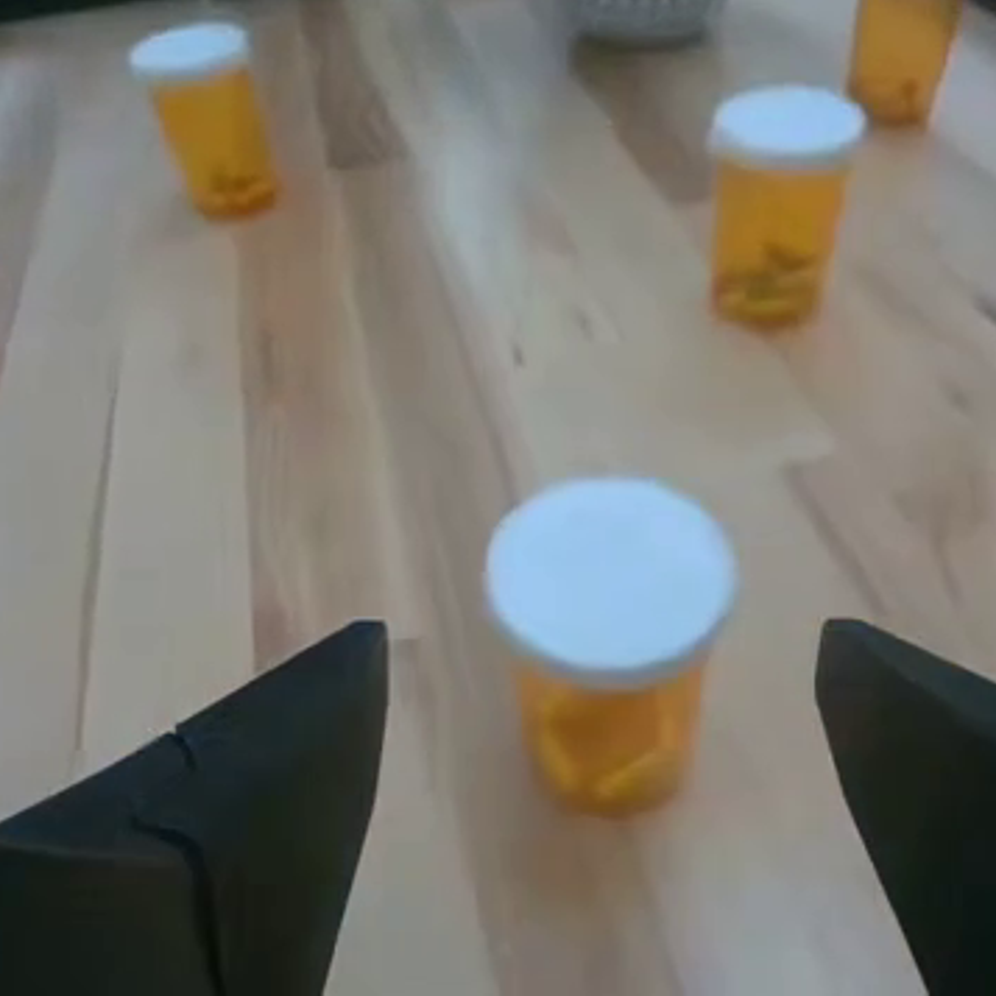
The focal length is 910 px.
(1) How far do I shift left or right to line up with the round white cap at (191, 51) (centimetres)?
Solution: left by 13.9
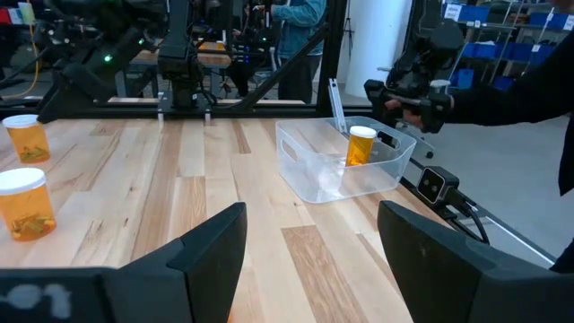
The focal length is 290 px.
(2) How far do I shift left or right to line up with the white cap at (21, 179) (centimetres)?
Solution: left by 28.5
